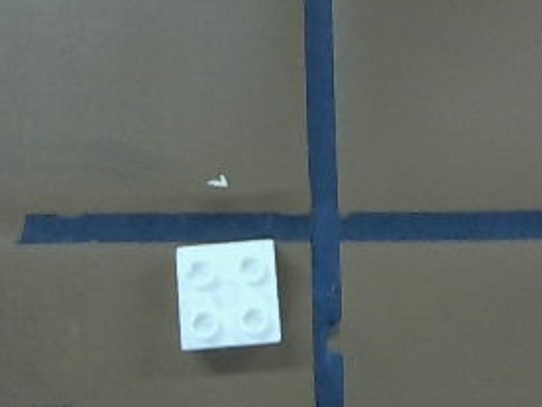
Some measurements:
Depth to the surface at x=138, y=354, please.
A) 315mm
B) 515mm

A)

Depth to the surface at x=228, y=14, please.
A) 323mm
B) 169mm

A)

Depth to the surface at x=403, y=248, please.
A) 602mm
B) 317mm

B)

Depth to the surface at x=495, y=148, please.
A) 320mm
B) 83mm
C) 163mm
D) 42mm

A)

